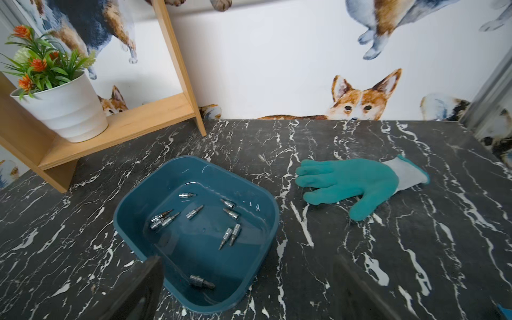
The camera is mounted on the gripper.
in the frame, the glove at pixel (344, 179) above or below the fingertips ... above
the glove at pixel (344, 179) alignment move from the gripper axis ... right 17 centimeters, then down 9 centimeters
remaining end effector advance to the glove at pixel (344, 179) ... 22 centimeters
